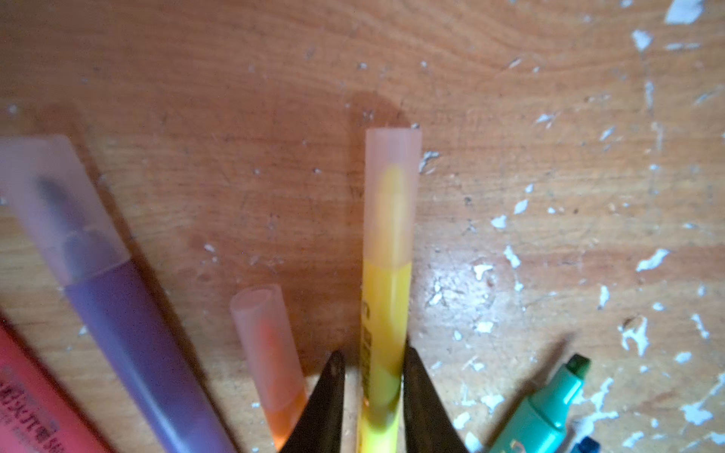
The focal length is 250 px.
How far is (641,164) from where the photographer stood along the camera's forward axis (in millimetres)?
82

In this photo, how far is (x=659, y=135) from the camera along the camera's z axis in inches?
3.13

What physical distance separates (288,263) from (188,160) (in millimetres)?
40

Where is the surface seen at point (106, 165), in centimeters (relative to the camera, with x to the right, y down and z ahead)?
(-7.4, -1.4, 7.2)

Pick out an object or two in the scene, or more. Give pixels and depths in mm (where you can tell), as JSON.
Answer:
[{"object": "purple pen", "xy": [137, 333], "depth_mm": 77}, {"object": "worktop", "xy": [235, 118], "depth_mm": 71}, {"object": "pink pen", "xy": [27, 392]}, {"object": "green pen", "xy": [549, 408], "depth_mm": 96}, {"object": "yellow pen", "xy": [386, 313], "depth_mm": 77}, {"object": "orange pen", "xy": [284, 418], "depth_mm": 86}]

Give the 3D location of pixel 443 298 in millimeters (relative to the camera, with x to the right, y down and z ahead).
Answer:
(27, 26, 90)

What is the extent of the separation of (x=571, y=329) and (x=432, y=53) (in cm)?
10.6

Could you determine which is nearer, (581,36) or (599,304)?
(581,36)

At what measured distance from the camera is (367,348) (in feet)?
0.270

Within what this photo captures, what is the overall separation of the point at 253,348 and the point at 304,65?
79mm

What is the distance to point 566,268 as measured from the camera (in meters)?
0.090

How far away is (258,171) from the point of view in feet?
0.246

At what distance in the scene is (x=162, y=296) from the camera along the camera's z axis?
3.30 inches

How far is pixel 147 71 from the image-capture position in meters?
0.067

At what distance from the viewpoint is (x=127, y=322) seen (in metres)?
0.075

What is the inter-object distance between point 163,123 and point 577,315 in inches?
5.92

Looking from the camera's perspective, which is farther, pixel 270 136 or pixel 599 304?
pixel 599 304
